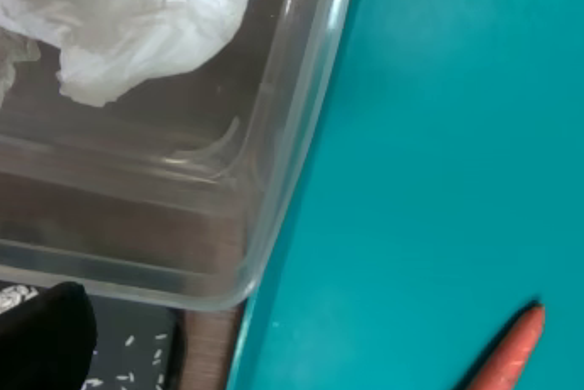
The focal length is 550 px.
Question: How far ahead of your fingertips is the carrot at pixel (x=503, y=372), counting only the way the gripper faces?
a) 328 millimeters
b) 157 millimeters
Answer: b

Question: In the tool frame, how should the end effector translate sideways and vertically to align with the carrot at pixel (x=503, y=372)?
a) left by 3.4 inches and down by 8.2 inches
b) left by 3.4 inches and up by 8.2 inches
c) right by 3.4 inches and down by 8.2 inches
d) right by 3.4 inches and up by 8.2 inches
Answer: c

